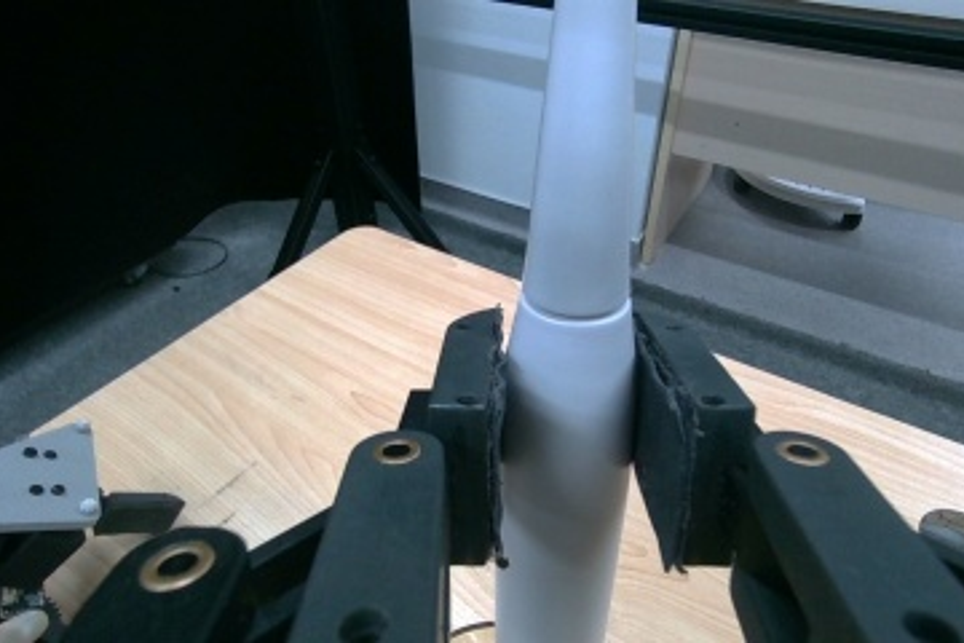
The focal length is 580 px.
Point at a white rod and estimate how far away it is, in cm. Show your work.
Pixel: (566, 438)
Endpoints: (514, 319), (629, 324)
Size in the image = √((629 − 514)² + (324 − 319)²) = 115 px
Actual size ≈ 1.8 cm
Depth = focal length × actual size / size in the image = 580 × 1.8 / 115 = 9.1 cm
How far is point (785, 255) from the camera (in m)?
1.574
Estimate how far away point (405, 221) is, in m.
1.463
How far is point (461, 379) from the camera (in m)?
0.081
